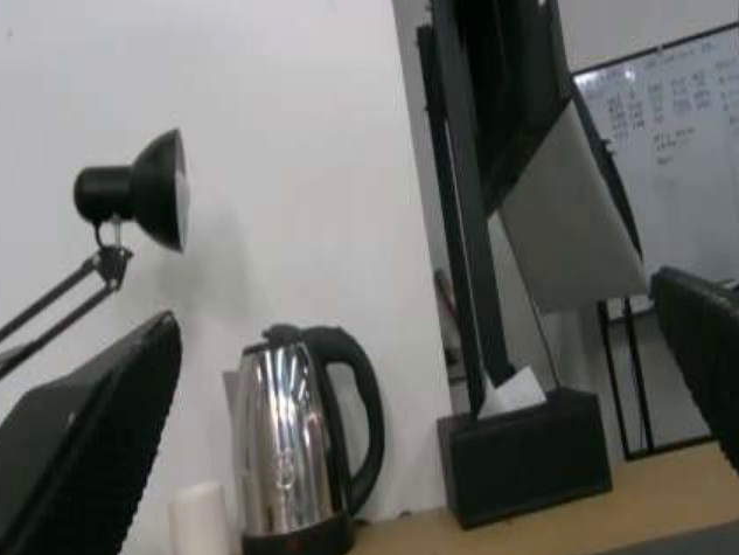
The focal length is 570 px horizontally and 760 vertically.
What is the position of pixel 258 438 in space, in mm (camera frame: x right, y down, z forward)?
(-141, 154, 723)

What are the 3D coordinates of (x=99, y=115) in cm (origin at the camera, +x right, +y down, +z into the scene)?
(-43.3, -19.5, 89.5)

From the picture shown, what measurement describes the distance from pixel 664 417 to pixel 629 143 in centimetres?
113.8

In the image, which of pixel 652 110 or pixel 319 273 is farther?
pixel 652 110

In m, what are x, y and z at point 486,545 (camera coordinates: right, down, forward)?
(0.137, 0.235, 0.670)

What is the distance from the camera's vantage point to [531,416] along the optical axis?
753mm

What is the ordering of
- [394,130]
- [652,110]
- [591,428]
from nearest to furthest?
[591,428]
[394,130]
[652,110]

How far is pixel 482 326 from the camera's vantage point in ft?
3.22

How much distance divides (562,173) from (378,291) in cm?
121.8

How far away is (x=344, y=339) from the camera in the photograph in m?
0.80

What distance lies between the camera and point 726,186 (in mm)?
2616

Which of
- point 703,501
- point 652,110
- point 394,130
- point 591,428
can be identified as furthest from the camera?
point 652,110

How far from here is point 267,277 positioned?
0.88 m

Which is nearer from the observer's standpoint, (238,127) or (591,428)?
(591,428)

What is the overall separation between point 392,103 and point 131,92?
418mm

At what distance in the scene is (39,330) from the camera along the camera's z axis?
0.90 meters

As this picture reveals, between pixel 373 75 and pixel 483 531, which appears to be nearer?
pixel 483 531

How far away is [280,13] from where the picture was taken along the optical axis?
88.3 centimetres

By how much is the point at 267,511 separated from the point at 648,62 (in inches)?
103.33

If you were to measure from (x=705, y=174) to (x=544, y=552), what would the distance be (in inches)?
99.10

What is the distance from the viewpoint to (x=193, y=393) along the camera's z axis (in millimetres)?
884

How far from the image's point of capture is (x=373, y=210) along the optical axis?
86.8 cm

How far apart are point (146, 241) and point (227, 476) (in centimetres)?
30.4
